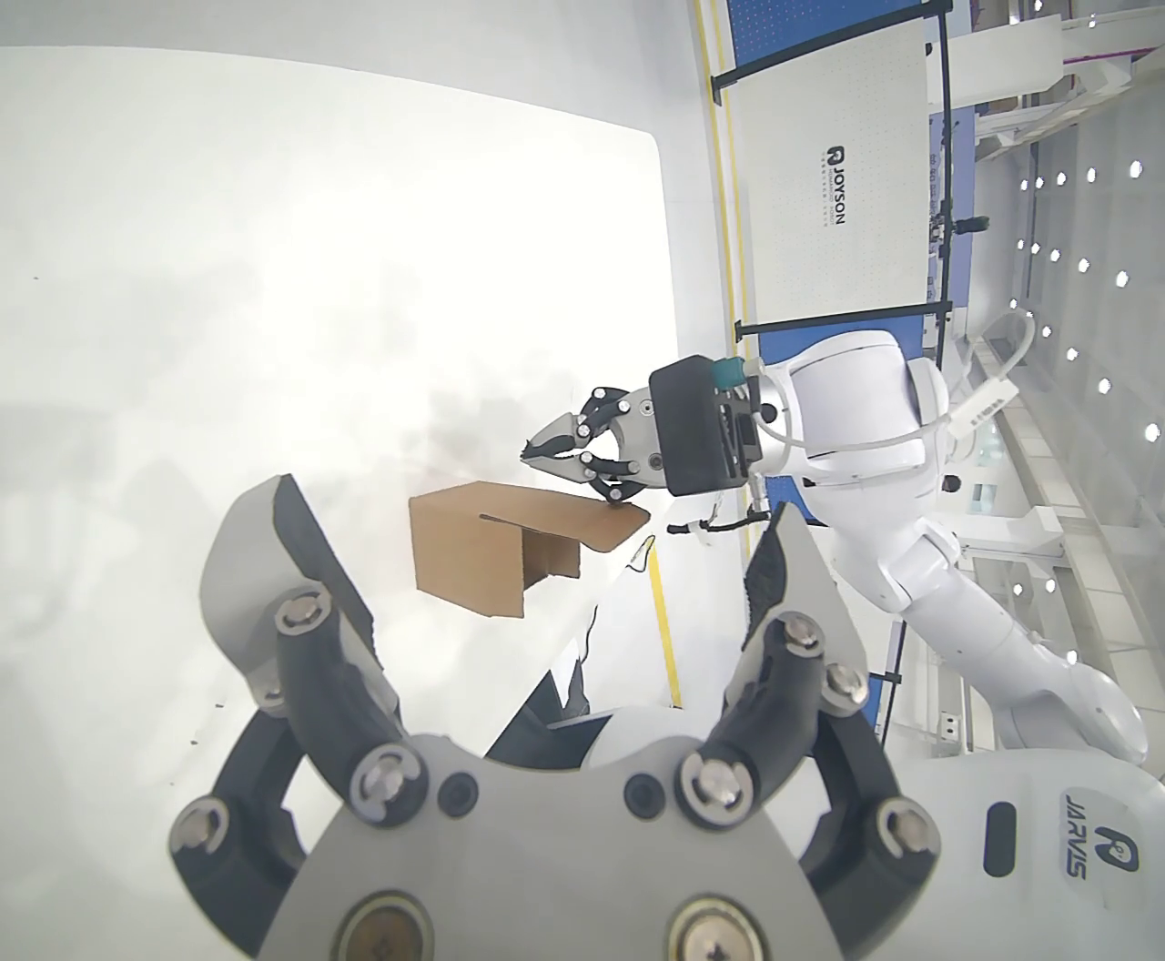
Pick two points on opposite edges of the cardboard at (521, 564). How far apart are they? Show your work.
Actual span ≈ 9.8 cm
Edge pixels: (515, 616), (531, 488)
Span in the image = √((531 - 515)² + (616 - 488)²) = 129 px
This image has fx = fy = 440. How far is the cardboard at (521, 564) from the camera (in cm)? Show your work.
Depth = focal length · actual span / span in the image = 440 · 9.8 / 129 = 33.4 cm
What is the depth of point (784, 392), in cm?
29.1
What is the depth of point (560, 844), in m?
0.053
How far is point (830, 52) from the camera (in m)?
2.052
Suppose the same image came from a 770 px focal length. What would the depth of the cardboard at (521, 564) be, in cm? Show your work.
Depth = focal length · actual span / span in the image = 770 · 9.8 / 129 = 58.5 cm
